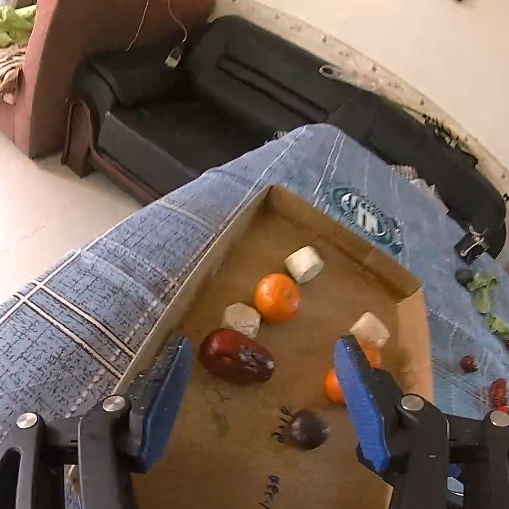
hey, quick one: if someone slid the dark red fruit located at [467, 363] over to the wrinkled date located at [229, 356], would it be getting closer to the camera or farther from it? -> Closer.
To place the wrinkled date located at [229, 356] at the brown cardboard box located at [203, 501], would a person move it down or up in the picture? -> Down.
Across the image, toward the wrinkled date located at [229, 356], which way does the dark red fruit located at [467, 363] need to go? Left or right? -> Left.
